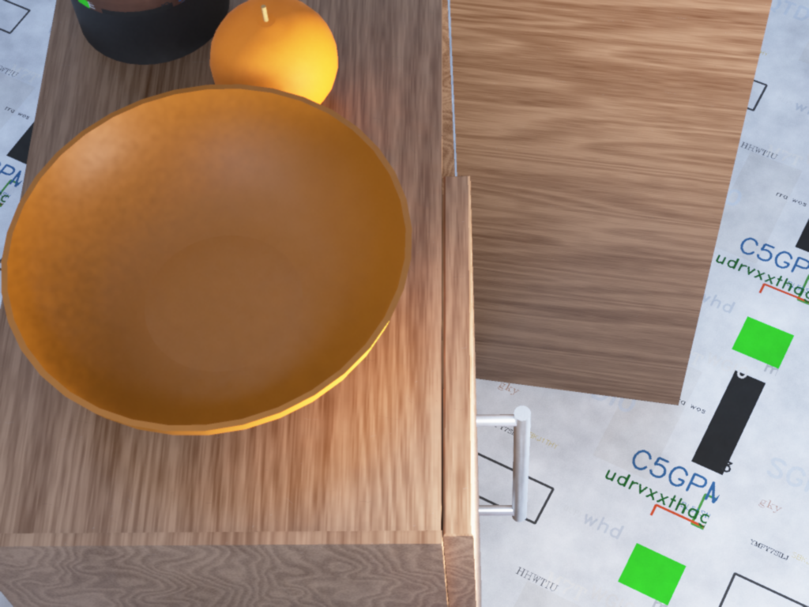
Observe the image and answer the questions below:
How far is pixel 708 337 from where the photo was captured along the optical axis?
141.8 centimetres

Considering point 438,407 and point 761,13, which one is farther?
point 761,13

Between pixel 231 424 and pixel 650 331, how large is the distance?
2.271 feet

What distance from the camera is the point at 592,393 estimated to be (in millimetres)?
1388

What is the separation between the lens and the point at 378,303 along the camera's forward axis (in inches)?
27.62

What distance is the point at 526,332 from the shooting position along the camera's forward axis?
51.65 inches

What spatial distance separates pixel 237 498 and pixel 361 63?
26.6 centimetres

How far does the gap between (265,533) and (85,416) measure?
111mm

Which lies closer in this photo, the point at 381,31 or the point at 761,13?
the point at 381,31

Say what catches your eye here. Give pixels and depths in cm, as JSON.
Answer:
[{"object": "bowl", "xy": [206, 259], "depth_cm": 75.2}]

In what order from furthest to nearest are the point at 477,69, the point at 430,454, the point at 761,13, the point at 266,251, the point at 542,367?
the point at 542,367
the point at 477,69
the point at 761,13
the point at 266,251
the point at 430,454

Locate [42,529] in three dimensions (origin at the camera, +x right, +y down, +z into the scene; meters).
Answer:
(-0.169, 0.106, 0.684)

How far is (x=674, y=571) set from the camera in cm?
129.8

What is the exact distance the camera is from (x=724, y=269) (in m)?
1.456

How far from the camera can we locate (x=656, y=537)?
51.81 inches

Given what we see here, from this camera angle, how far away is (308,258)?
2.452 ft

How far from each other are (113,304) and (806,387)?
837 millimetres

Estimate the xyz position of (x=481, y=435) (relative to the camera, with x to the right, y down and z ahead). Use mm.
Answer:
(72, 124, 1377)
